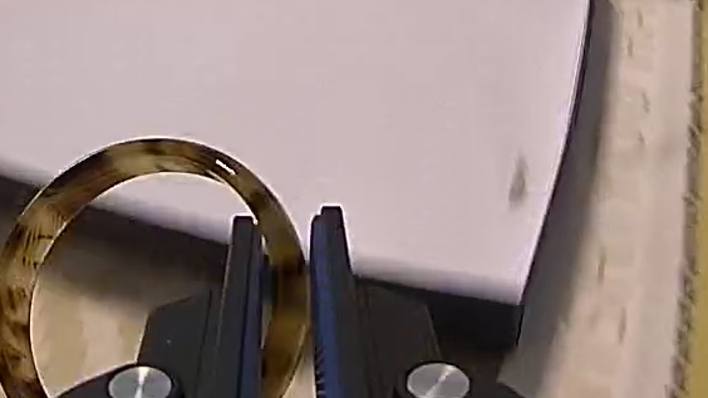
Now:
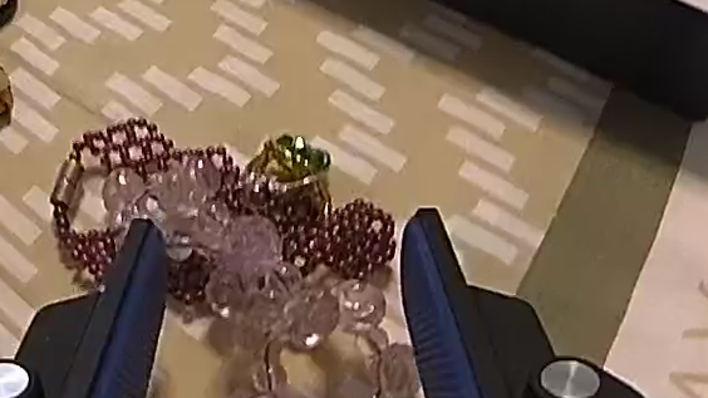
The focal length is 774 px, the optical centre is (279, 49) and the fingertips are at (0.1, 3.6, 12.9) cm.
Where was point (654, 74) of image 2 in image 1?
[457, 324]
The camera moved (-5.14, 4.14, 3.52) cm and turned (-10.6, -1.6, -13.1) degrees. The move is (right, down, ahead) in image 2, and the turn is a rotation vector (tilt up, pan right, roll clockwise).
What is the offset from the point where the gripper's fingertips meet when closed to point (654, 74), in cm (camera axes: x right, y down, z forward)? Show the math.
Same point in image 1: (457, 324)
Lens distortion: too large to triangulate
Depth ≈ 17.0 cm
Right of the camera ≈ 9.0 cm
Down from the camera ≈ 0.6 cm
Offset = (right, down, depth) - fingertips = (9.0, 0.6, 17.0) - (0.1, 3.6, 12.9) = (8.9, -3.0, 4.1) cm
Between the fingers? no
